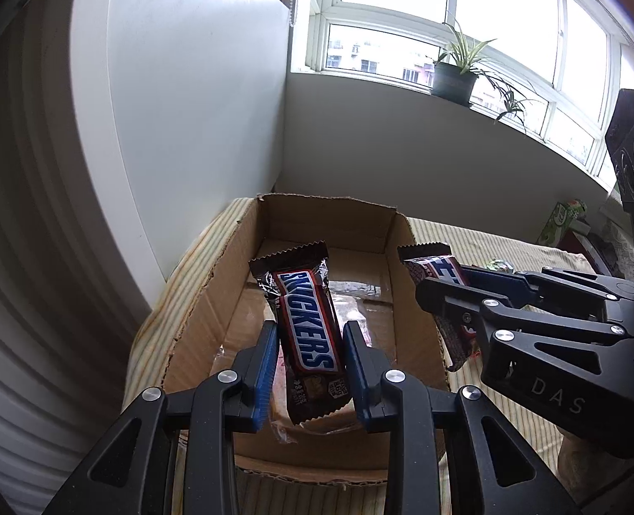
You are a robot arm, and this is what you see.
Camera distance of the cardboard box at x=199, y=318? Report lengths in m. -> Maybe 0.165 m.
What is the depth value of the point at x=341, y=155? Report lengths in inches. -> Approximately 28.9 in.
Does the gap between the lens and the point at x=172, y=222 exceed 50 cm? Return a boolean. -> false
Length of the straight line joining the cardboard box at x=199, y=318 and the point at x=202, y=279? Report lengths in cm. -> My estimate is 9.7 cm.
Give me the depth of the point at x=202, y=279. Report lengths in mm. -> Around 251 mm.
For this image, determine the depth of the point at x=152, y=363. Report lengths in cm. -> The camera is 17.3 cm from the point at x=152, y=363.
